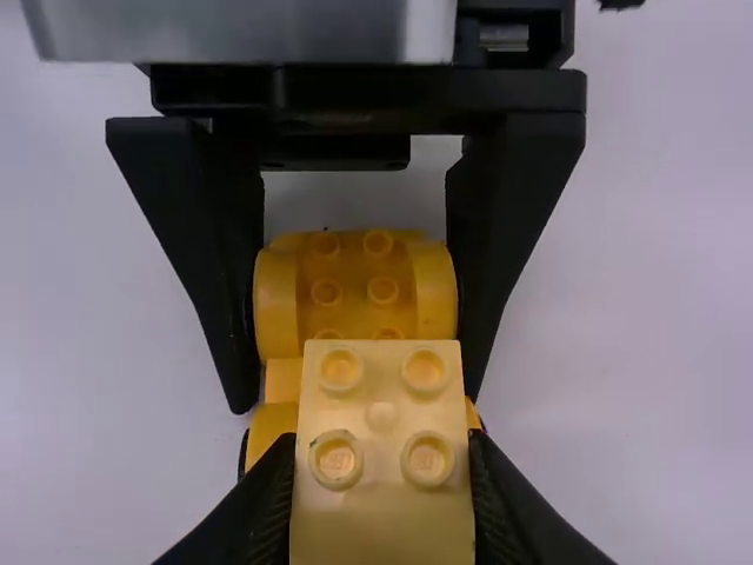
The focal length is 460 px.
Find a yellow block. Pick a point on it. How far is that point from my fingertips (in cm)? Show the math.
Where the fingertips would meet: pixel (381, 457), depth ~ 9.5 cm
Yellow block: pixel (382, 483), depth ~ 8.0 cm
Ahead = object depth - fingertip depth = 8.0 - 9.5 = -1.5 cm
Right of the fingertips ~ 0.0 cm
Down from the fingertips ~ -0.1 cm
Distance = sqrt(ahead**2 + right**2 + down**2) = sqrt((-1.5)**2 + 0.0**2 + (-0.1)**2) = 1.5 cm
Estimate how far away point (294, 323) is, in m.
0.119
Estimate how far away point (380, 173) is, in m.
0.185
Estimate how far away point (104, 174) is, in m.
0.180
